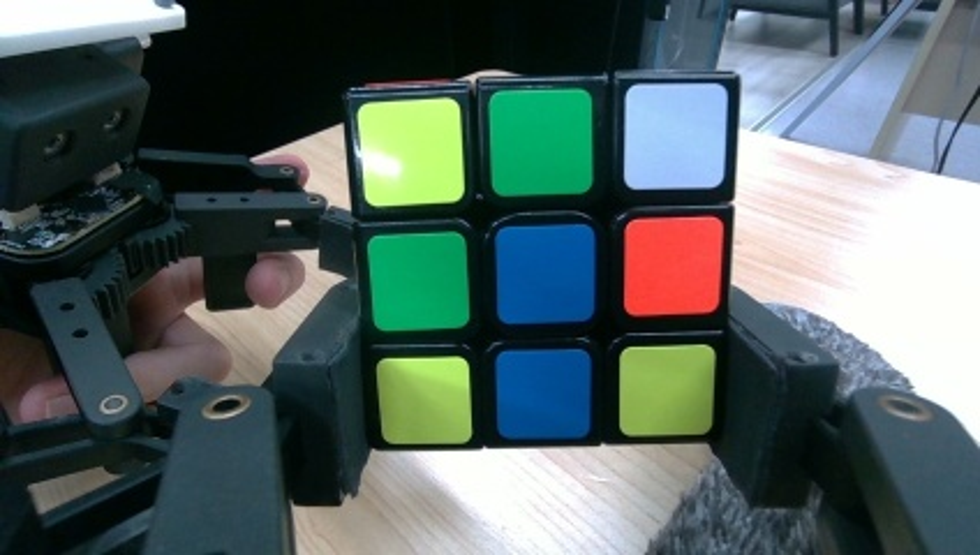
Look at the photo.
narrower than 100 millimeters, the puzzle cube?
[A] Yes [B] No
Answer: [A] Yes
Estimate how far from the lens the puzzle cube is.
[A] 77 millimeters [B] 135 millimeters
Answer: [A] 77 millimeters
